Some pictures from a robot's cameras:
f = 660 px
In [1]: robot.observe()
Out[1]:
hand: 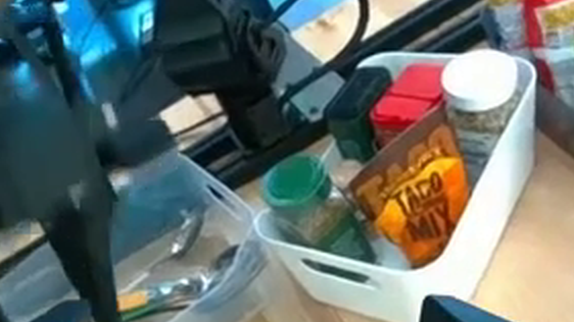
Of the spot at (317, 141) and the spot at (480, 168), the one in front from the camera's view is the spot at (480, 168).
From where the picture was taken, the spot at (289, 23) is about 31 in away.
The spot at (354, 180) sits 16 in from the camera.
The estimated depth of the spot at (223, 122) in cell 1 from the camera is 27 in.
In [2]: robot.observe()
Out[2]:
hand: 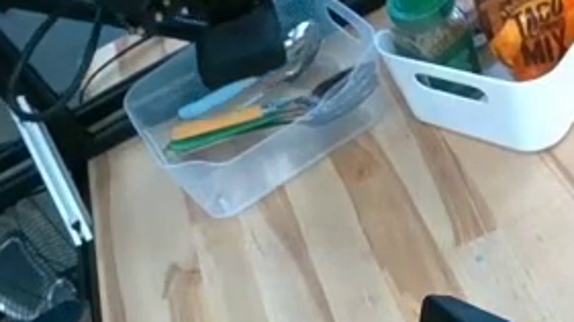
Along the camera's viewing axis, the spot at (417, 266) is 19 in out.
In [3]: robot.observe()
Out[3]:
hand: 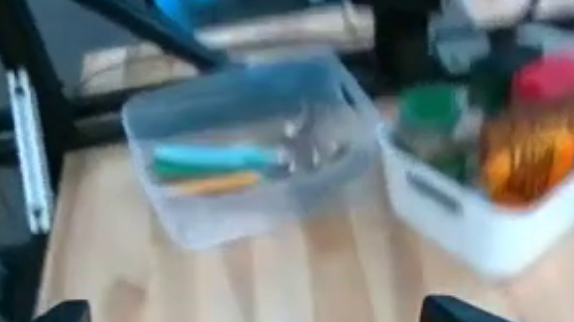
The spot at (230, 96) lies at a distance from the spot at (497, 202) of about 11 in.
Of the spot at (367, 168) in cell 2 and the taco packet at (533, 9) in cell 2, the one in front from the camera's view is the taco packet at (533, 9) in cell 2.
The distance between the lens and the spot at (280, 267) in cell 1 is 21 in.
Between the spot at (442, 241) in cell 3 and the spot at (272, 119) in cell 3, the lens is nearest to the spot at (442, 241) in cell 3.
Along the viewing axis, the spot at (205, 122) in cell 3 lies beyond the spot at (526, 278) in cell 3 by 6 in.
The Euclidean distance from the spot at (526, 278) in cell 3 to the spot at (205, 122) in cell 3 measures 13 in.
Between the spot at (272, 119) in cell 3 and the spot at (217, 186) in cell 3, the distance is 4 in.
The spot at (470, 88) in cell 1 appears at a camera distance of 17 in.
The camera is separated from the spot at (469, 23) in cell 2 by 19 in.
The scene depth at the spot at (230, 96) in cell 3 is 26 in.
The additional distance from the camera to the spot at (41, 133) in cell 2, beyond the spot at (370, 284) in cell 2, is 6 in.
